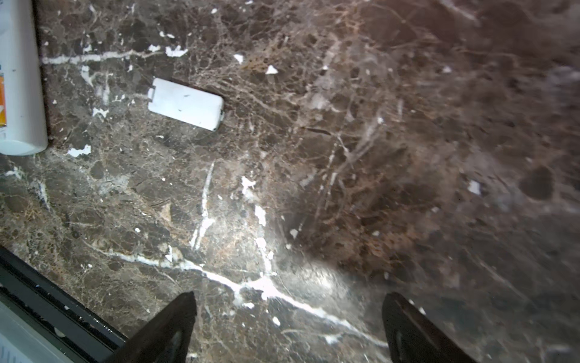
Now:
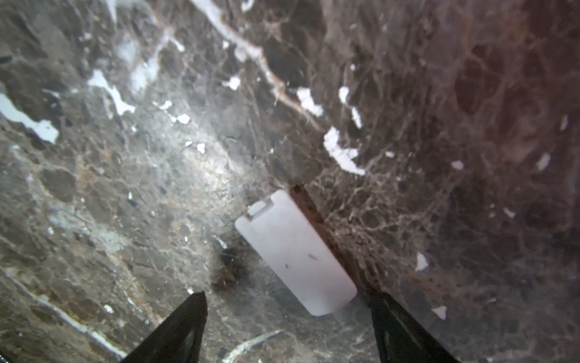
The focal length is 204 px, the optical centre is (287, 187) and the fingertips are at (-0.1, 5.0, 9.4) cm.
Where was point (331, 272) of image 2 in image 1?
[201, 96]
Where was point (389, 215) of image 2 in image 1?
[209, 54]
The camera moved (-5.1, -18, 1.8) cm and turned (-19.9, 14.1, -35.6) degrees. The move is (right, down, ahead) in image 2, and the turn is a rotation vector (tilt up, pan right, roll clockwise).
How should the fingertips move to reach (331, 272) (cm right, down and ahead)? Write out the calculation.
Match in image 1: (201, 96)
Lens distortion: small
Without the rotation = (201, 96) rotated by (19.9, -14.1, 35.6) degrees = (231, -102)
Disparity in y = -102 - 272 = -374 px
Pixels from centre = -102 - 187 = -289 px
Depth = (focal length · move down - pixels from centre · move ahead) / disparity = (204 · (-18) - (-289) · 1.8) / (-374) = (-3672 - (-520.2)) / (-374) = -3151.8 / (-374) = 8.4 cm
Right of the camera ≈ 1.8 cm
Down from the camera ≈ 3.2 cm
From the fingertips = (right, down, depth) - fingertips = (1.8, 3.2, 8.4) - (-0.1, 5.0, 9.4) = (1.9, -1.8, -1.0) cm
Between the fingers? no
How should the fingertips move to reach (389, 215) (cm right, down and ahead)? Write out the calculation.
Match in image 1: (209, 54)
Lens distortion: small
Without the rotation = (209, 54) rotated by (19.9, -14.1, 35.6) degrees = (278, -163)
Disparity in y = -163 - 215 = -378 px
Pixels from centre = -163 - 187 = -350 px
Depth = (focal length · move down - pixels from centre · move ahead) / disparity = (204 · (-18) - (-350) · 1.8) / (-378) = (-3672 - (-630)) / (-378) = -3042 / (-378) = 8.0 cm
Right of the camera = (x - centre x) · depth / focal length = (389 - 287) · 8.0 / 204 = 4.0 cm
Down from the camera = (y - centre y) · depth / focal length = (215 - 187) · 8.0 / 204 = 1.1 cm
From the fingertips = (right, down, depth) - fingertips = (4.0, 1.1, 8.0) - (-0.1, 5.0, 9.4) = (4.1, -3.9, -1.4) cm
Between the fingers? no
